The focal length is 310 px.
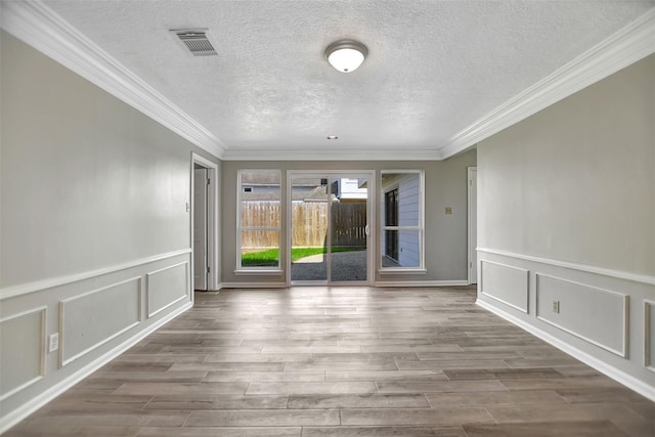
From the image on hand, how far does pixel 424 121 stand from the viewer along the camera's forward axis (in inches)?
162

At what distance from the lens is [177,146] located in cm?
407

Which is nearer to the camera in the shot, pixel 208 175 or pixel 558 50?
pixel 558 50

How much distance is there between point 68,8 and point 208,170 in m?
3.62

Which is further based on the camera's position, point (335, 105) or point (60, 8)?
point (335, 105)

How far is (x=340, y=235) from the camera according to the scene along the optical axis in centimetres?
587

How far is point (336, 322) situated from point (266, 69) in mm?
2807

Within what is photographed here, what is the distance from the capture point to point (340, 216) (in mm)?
5879

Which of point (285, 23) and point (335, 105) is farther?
point (335, 105)

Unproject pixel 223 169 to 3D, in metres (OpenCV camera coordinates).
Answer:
(-1.91, -0.90, 5.78)

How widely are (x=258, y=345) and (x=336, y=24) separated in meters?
2.82

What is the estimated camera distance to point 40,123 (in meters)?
2.07

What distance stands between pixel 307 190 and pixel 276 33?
388 centimetres

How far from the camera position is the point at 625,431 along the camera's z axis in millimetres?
1844

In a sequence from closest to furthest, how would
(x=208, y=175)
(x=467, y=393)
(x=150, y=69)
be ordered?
1. (x=467, y=393)
2. (x=150, y=69)
3. (x=208, y=175)

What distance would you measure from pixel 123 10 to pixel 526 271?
4.26m

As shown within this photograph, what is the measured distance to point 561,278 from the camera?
302 centimetres

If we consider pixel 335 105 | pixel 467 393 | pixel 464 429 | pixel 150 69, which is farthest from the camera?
pixel 335 105

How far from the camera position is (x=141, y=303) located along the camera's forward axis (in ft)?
10.7

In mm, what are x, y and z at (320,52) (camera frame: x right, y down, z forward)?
(-51, -1280, 2430)

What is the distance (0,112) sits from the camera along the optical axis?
1812 millimetres

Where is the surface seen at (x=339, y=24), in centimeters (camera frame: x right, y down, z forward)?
(8, -128, 207)

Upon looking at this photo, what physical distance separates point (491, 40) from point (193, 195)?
438 centimetres
